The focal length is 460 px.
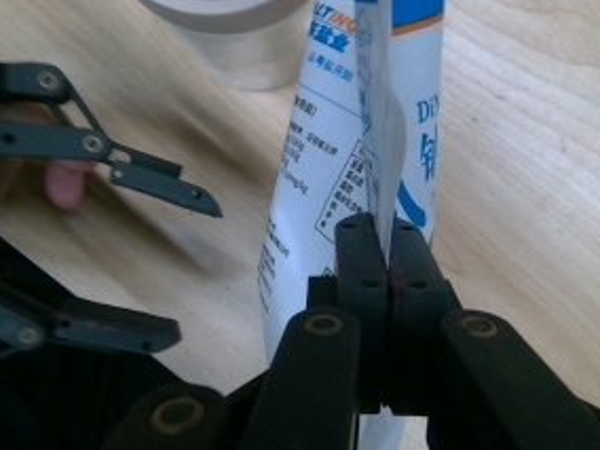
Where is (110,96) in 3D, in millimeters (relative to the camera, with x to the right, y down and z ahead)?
(-93, -64, 236)

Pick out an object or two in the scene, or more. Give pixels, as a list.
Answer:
- pouch (364, 121)

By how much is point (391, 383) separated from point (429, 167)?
0.061m

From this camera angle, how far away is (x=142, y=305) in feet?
0.786

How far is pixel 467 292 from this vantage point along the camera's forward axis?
0.745 feet

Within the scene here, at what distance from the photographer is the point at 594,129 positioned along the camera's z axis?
219 mm

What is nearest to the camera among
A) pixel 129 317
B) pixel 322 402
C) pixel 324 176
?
pixel 322 402

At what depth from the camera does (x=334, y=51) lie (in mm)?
127

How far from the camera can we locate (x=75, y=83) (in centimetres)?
23.7

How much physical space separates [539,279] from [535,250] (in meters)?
0.015

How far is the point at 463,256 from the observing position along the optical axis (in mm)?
227

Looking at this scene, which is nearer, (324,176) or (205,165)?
(324,176)

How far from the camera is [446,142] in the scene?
22.5cm

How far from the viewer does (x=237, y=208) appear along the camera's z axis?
234 millimetres

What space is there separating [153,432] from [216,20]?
0.405 feet

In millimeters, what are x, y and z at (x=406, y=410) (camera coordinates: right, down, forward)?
(20, 35, 83)

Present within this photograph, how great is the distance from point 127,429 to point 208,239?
0.602 ft

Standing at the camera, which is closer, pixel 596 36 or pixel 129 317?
pixel 129 317
